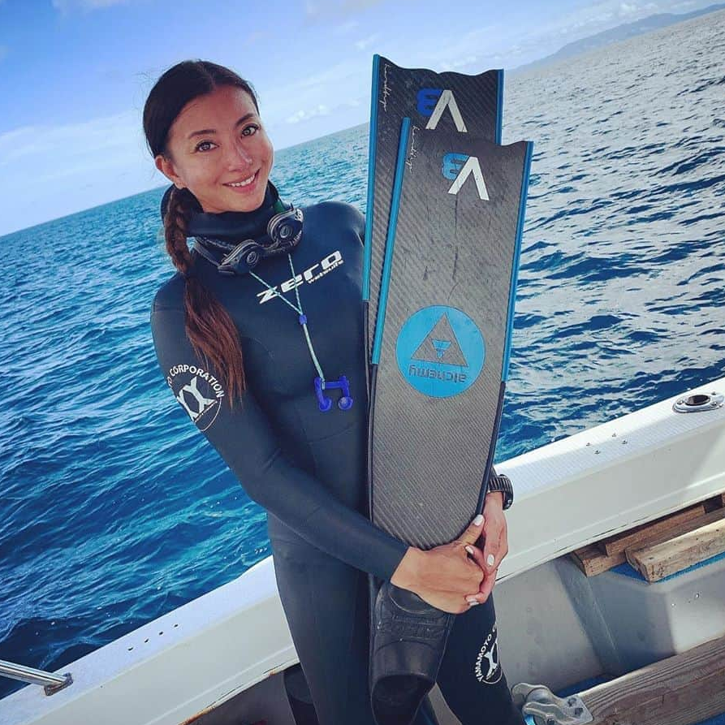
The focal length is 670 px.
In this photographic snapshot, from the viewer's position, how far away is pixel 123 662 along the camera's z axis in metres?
1.74

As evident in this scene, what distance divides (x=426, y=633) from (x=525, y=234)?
10.5 m

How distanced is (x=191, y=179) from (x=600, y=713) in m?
1.78

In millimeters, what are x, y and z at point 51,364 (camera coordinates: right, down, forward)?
(-5666, 43, 12082)

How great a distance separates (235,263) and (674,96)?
25235 millimetres

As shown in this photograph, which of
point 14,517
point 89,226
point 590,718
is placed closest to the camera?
point 590,718

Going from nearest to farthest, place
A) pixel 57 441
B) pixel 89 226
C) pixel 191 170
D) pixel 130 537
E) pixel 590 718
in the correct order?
pixel 191 170 < pixel 590 718 < pixel 130 537 < pixel 57 441 < pixel 89 226

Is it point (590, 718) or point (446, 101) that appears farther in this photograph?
point (590, 718)

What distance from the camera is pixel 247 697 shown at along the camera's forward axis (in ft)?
6.89

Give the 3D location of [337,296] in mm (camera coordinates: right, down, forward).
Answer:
(-56, -145, 1470)

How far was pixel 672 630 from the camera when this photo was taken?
6.64 feet

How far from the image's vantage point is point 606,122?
21732mm

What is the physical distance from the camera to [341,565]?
4.76 ft

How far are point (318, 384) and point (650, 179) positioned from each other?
41.6 ft

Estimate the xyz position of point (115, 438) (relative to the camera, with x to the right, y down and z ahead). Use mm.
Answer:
(-2761, 853, 7427)

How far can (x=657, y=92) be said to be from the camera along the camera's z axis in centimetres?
2553

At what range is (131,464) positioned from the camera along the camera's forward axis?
6569mm

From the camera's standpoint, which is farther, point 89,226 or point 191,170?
point 89,226

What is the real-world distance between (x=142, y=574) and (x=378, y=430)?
3.98 metres

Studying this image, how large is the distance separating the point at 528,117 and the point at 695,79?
7.79 m

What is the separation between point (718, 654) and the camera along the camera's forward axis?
192 cm

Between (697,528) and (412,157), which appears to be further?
(697,528)

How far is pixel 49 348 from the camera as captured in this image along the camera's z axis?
13674 mm
